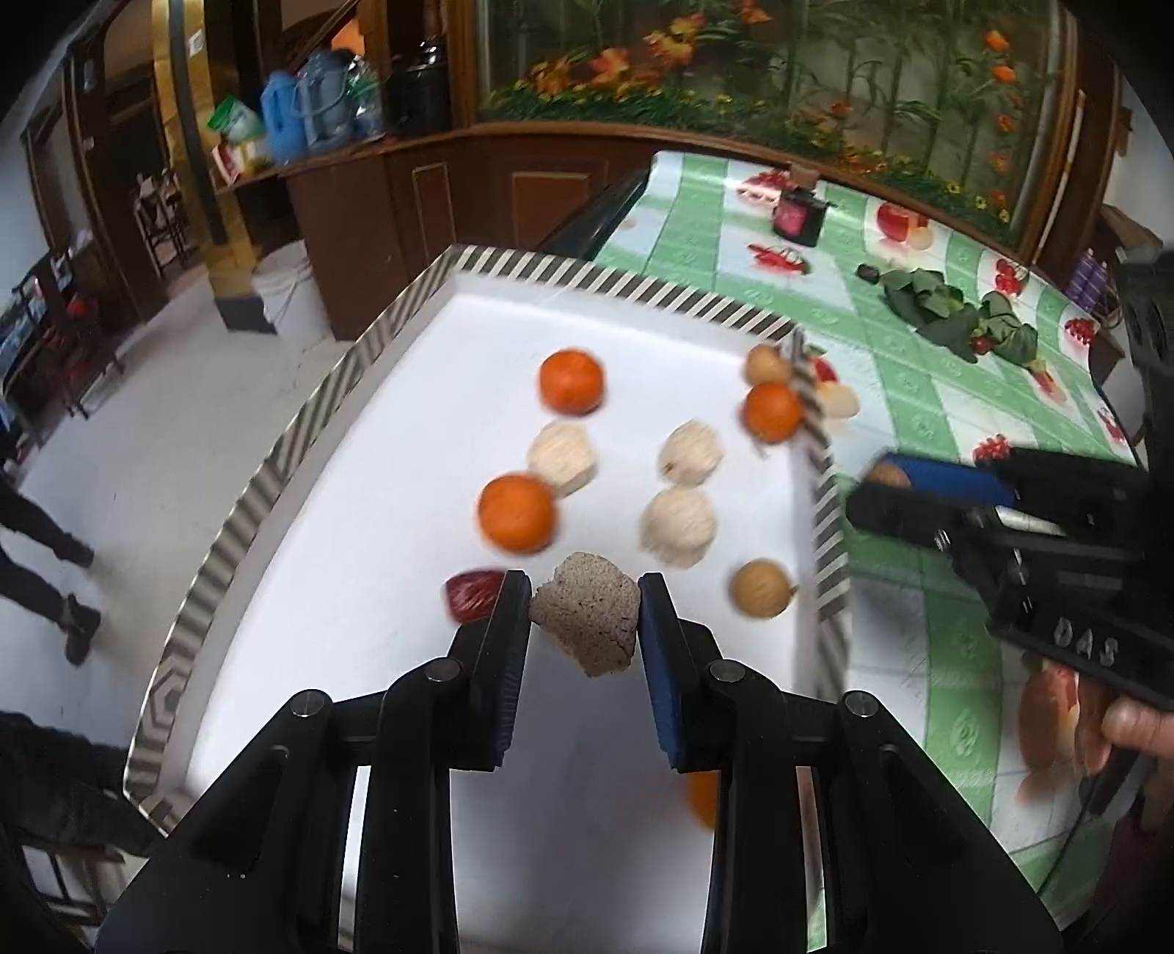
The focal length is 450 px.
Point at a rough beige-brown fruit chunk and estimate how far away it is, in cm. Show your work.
Pixel: (588, 611)
Opposite edges: (554, 572), (634, 651)
Apparent size = sqrt((634 - 554)^2 + (651 - 572)^2) = 112 px
Actual size: about 3.0 cm
Distance from the camera = focal length * actual size / apparent size = 450 * 3.0 / 112 = 12.1 cm
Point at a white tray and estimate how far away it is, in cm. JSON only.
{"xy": [382, 346], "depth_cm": 21.0}
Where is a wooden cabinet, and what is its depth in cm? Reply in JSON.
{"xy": [470, 191], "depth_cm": 114.7}
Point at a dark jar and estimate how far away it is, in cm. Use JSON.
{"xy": [798, 213], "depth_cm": 38.9}
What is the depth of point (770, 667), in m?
0.152
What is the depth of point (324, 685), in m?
0.133
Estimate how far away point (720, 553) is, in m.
0.182
